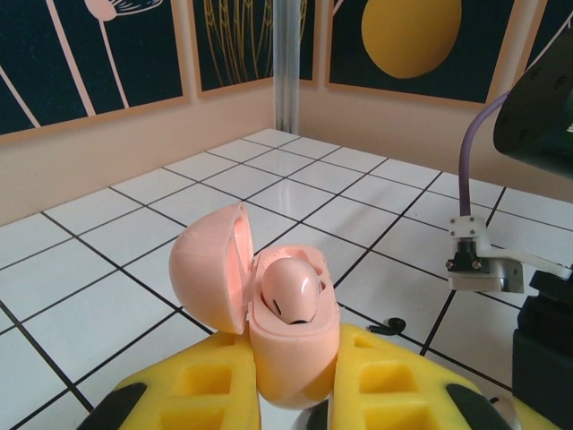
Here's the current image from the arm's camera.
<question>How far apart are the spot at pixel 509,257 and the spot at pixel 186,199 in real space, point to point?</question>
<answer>Somewhere around 41.4 centimetres.</answer>
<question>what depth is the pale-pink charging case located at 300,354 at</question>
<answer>That's 7.0 centimetres.</answer>
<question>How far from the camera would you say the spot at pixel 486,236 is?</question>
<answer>About 24.6 centimetres.</answer>
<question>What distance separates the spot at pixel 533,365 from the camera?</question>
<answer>Maybe 19.3 centimetres.</answer>
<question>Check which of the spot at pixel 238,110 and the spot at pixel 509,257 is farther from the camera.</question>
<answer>I think the spot at pixel 238,110.</answer>
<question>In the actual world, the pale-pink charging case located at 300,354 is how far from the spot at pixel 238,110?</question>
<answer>Estimated: 71.8 centimetres.</answer>
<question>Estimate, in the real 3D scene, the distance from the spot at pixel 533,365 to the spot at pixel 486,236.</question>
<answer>roughly 8.6 centimetres</answer>
